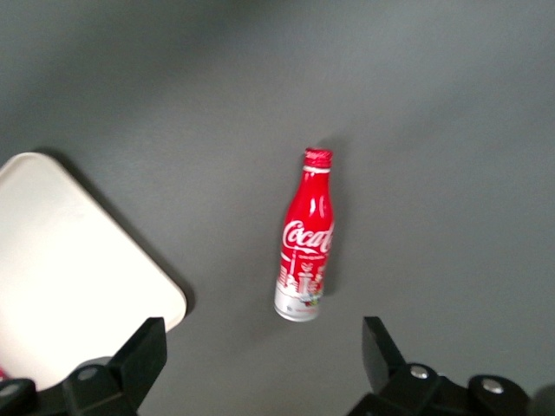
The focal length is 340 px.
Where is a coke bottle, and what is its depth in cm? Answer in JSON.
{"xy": [307, 236], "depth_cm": 32.8}
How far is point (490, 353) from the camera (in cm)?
41.8
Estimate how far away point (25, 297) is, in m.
0.415
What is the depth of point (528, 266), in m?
0.383
